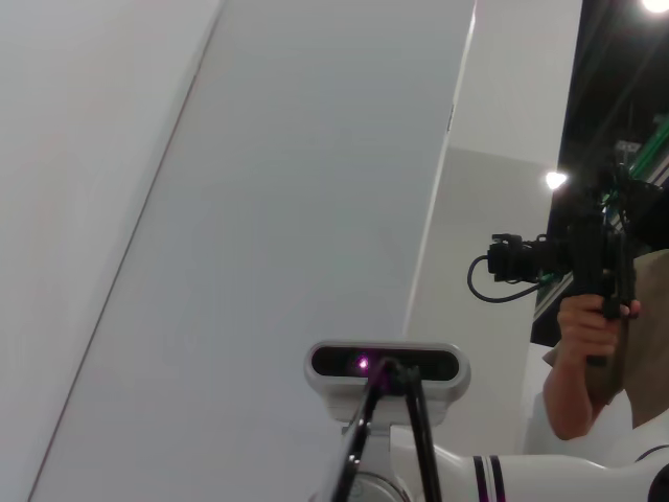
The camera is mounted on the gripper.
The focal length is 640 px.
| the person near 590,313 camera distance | 78.6 centimetres. |
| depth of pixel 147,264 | 80.3 centimetres. |
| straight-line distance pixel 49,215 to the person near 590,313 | 63.2 centimetres. |
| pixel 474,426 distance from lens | 147.1 centimetres. |
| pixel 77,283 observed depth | 73.7 centimetres. |
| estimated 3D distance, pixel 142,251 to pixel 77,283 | 9.7 centimetres. |
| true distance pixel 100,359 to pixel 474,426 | 96.8 centimetres. |
